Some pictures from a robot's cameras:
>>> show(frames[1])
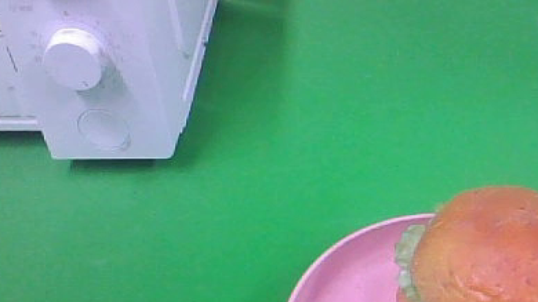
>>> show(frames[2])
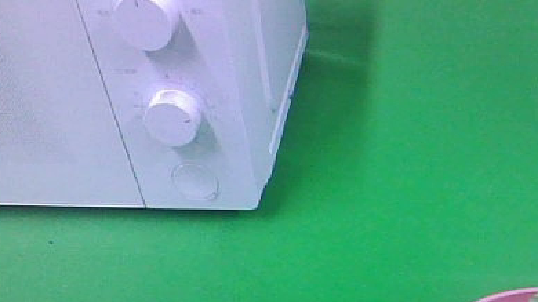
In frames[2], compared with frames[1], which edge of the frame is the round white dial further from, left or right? left
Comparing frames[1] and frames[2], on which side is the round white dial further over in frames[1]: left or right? left
